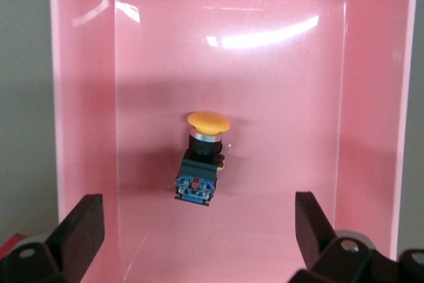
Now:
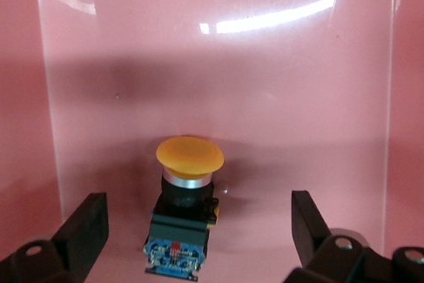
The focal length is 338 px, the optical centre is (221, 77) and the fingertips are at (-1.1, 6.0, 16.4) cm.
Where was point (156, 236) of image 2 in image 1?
[183, 173]
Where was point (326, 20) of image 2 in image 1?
[300, 41]
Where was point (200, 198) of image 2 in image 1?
[214, 150]
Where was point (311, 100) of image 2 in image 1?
[289, 93]
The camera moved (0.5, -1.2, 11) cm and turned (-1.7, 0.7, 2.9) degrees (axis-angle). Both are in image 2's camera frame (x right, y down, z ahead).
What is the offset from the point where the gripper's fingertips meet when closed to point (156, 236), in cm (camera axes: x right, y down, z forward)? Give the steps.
In image 1: (183, 173)
Lens distortion: small
With the camera's turn undone = (183, 173) rotated by (1.7, -0.7, -2.9) degrees = (184, 164)
Shift in y = 164 - 236 = -72 px
Pixels from centre = 164 - 77 = 87 px
Depth = (focal length * move down - pixels from centre * move ahead) / shift = (338 * (-1.2) - 87 * 11) / (-72) = (-405.6 - 957) / (-72) = -1362.6 / (-72) = 18.9 cm
Right of the camera = (x - centre x) * depth / focal length = (156 - 221) * 18.9 / 338 = -3.6 cm
Down from the camera = (y - centre y) * depth / focal length = (236 - 77) * 18.9 / 338 = 8.9 cm
From the fingertips = (right, down, depth) - fingertips = (-3.6, 8.9, 18.9) - (-1.1, 6.0, 16.4) = (-2.5, 2.9, 2.5) cm
Would closing now pinch that exact spot? no
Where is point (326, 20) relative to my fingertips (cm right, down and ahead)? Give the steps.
In image 1: (300, 41)
Lens distortion: small
With the camera's turn undone = (300, 41) rotated by (1.7, -0.7, -2.9) degrees = (294, 27)
Shift in x = 294 - 326 = -32 px
Pixels from centre = 294 - 221 = 73 px
Depth = (focal length * move right - pixels from centre * move ahead) / shift = (338 * 0.5 - 73 * 11) / (-32) = (169 - 803) / (-32) = -634 / (-32) = 19.8 cm
Right of the camera = (x - centre x) * depth / focal length = (326 - 221) * 19.8 / 338 = 6.2 cm
Down from the camera = (y - centre y) * depth / focal length = (20 - 77) * 19.8 / 338 = -3.3 cm
From the fingertips = (right, down, depth) - fingertips = (6.2, -3.3, 19.8) - (-1.1, 6.0, 16.4) = (7.3, -9.3, 3.4) cm
Would closing now pinch that exact spot? no
